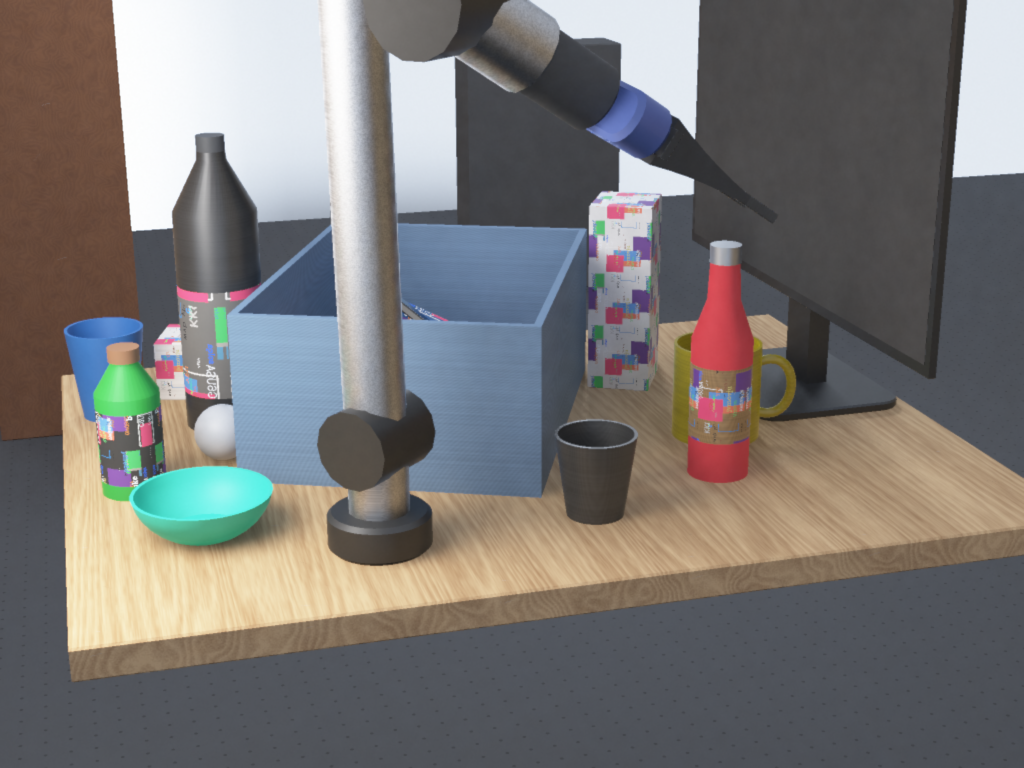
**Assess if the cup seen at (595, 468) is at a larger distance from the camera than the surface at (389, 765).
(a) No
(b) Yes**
a

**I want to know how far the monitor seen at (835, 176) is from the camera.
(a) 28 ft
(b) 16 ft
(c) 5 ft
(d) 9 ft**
c

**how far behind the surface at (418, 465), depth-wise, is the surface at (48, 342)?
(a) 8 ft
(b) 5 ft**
a

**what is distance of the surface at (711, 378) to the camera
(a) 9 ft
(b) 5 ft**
b

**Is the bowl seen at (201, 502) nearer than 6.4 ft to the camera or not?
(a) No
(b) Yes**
b

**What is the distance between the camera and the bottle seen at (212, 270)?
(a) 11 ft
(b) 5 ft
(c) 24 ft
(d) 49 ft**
b

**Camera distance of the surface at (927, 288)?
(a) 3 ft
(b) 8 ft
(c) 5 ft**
c

